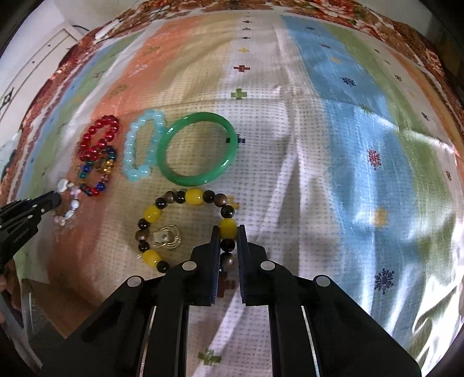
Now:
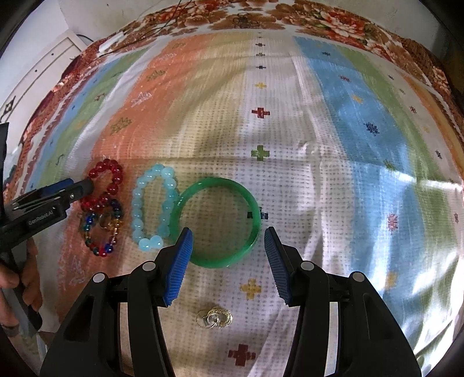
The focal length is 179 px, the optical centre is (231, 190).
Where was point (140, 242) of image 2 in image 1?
[129, 174]
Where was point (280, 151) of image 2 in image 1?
[256, 92]
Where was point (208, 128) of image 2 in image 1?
[195, 82]
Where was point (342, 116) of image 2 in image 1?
[318, 70]
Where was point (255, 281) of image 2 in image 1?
[233, 197]
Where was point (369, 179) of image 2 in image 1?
[343, 114]
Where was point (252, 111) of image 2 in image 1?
[234, 67]
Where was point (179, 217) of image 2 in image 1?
[166, 149]
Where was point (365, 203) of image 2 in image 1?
[340, 132]
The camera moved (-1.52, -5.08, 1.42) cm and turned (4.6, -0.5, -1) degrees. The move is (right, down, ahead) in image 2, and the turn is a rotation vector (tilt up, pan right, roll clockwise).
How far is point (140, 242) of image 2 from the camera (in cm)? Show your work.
Same point in image 1: (129, 174)
Lens distortion: too large to triangulate
Depth ≈ 13.9 cm
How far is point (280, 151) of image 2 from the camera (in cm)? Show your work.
Same point in image 1: (256, 92)
Lens distortion: too large to triangulate
Depth ≈ 15.6 cm
